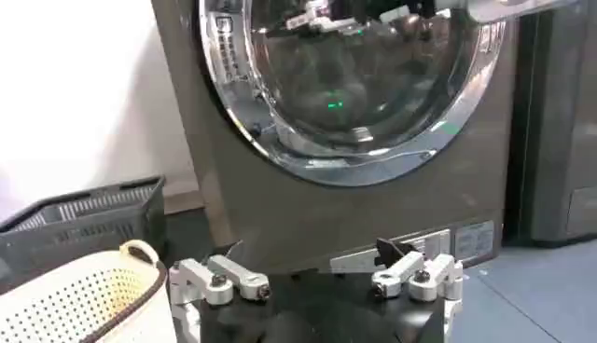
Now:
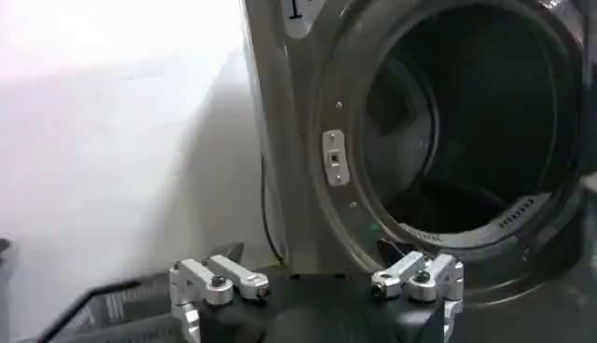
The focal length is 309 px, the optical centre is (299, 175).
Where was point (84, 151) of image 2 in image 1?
[24, 68]
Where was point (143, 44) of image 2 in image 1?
out of view
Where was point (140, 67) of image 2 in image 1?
out of view
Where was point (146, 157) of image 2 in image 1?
[92, 78]
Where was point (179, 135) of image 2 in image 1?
[125, 56]
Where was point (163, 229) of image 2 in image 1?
[116, 150]
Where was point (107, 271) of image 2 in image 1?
[64, 188]
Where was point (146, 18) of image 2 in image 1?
out of view
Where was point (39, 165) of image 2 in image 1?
out of view
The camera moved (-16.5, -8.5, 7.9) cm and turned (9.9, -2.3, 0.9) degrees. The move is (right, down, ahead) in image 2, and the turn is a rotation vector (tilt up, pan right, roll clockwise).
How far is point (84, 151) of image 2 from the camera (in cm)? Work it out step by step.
Match in image 1: (24, 68)
Lens distortion: small
With the camera's turn undone = (24, 68) rotated by (-9.9, 2.3, -0.9) degrees = (55, 131)
Disparity in x = 55 - 84 = -29 px
Pixels from centre = 55 - 299 = -244 px
Depth = (focal length * move right - pixels from centre * move ahead) / disparity = (309 * (-16.5) - (-244) * 7.9) / (-29) = (-5098.5 - (-1927.6)) / (-29) = -3170.9 / (-29) = 109.3 cm
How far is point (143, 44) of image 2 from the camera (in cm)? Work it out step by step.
Match in image 1: out of view, so can't triangulate
Depth by eye ≈ 113.3 cm
